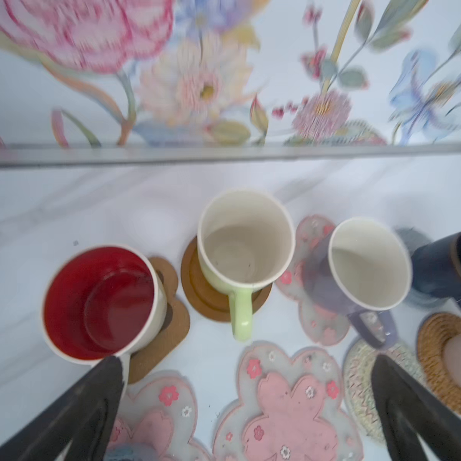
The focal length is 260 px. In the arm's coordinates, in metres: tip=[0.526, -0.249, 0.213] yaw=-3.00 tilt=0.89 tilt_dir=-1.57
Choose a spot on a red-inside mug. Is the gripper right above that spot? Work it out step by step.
Red-inside mug: at (101, 304)
Spot straight below the gripper: (212, 355)
Offset right in the picture ~ -0.115 m
Offset up in the picture ~ 0.048 m
Picture right, in the arm's axes = (cos(yaw), sin(yaw)) = (cos(-3.00), sin(-3.00)) = (-0.990, -0.141)
Picture up, in the arm's axes = (-sin(yaw), cos(yaw)) = (0.141, -0.990)
Move = offset right * picture right + offset up * picture up = -0.115 * (-0.990, -0.141) + 0.048 * (0.141, -0.990) = (0.121, -0.031) m
Target = tip + move = (0.526, -0.249) + (0.121, -0.031) = (0.647, -0.280) m
Distance to move = sqrt(0.121**2 + (-0.031)**2) = 0.125 m
Lined up (within 0.02 m)? 0.125 >= 0.02, so no
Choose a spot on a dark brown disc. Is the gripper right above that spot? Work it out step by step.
Dark brown disc: at (201, 295)
Spot straight below the gripper: (212, 355)
Offset right in the picture ~ -0.015 m
Offset up in the picture ~ 0.059 m
Picture right, in the arm's axes = (cos(yaw), sin(yaw)) = (cos(-3.00), sin(-3.00)) = (-0.990, -0.141)
Picture up, in the arm's axes = (-sin(yaw), cos(yaw)) = (0.141, -0.990)
Move = offset right * picture right + offset up * picture up = -0.015 * (-0.990, -0.141) + 0.059 * (0.141, -0.990) = (0.023, -0.056) m
Target = tip + move = (0.526, -0.249) + (0.023, -0.056) = (0.549, -0.305) m
Distance to move = sqrt(0.023**2 + (-0.056)**2) = 0.061 m
Lined up (within 0.02 m)? 0.061 >= 0.02, so no
